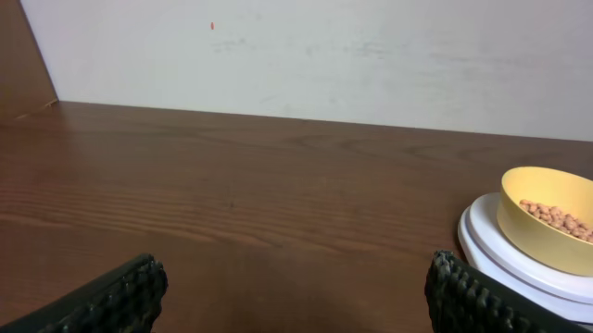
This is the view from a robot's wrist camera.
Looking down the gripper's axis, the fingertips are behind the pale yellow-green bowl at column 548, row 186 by 21.4 cm.
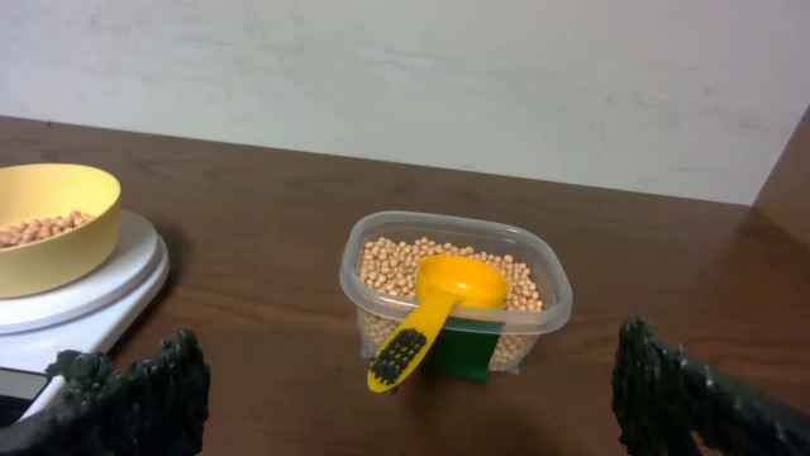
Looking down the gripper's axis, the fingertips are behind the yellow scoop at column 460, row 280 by 19.6 cm.
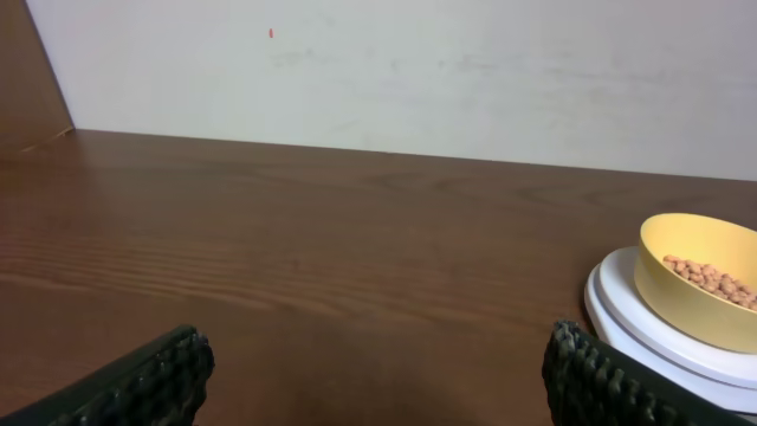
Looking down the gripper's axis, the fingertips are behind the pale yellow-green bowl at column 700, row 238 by 21.4 cm.
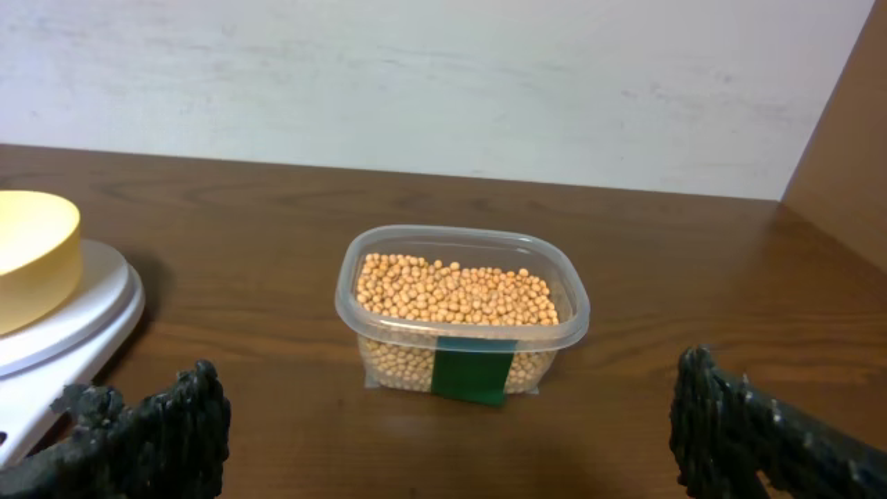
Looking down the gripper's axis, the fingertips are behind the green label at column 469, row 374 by 15.0 cm.
